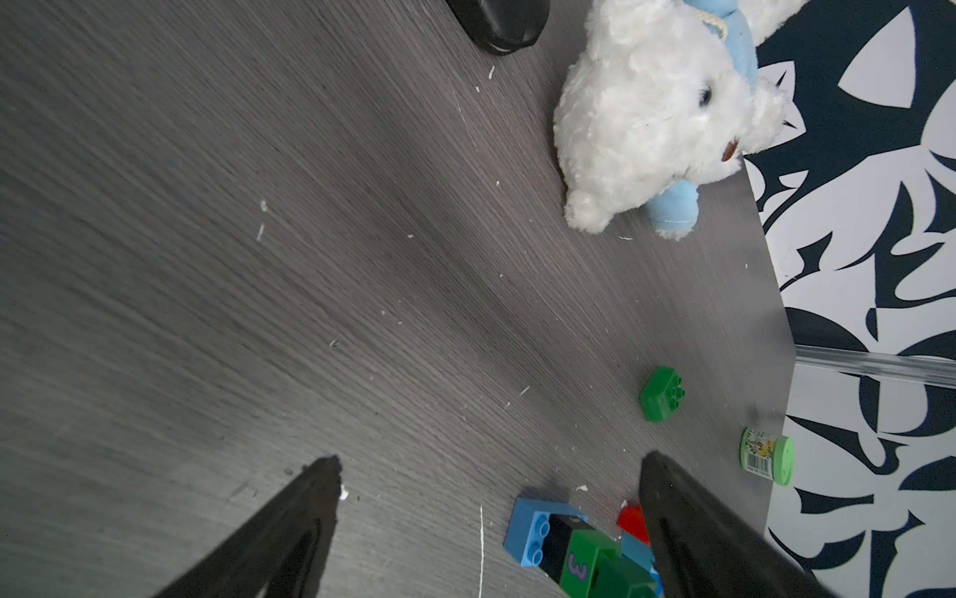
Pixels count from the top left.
Q1. If the image is split into two equal columns numbered 0 and 1 from the left, which holds the teddy bear, column 0 or column 1?
A1. column 1

Q2. Turned upside down, would this picture show the green square brick @ column 622, row 580 on the gripper's left?
A2. yes

Q3. Would the green square brick @ column 622, row 580 survive a crop that discards everything to the left of the gripper?
A3. yes

